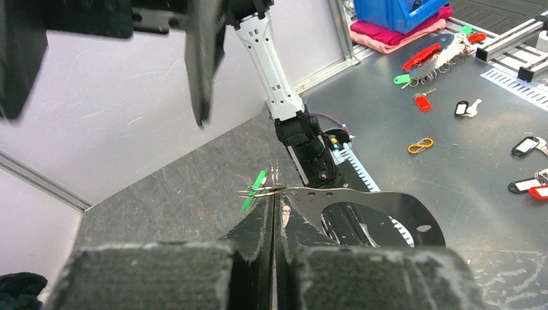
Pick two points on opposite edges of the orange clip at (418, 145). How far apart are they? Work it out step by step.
Real size ≈ 5.5 cm
Edge pixels: (408, 151), (432, 139)
Size in pixels = √((432 - 408)² + (151 - 139)²) = 27 px
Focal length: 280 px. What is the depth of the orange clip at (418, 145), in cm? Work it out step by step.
Distance from the camera = focal length · real size / size in pixels = 280 · 5.5 / 27 = 57.0 cm
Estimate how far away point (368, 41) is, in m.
0.853
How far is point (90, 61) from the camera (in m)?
0.697
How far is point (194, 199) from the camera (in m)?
0.746
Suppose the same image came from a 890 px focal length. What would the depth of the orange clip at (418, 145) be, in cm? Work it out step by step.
Distance from the camera = focal length · real size / size in pixels = 890 · 5.5 / 27 = 181.3 cm
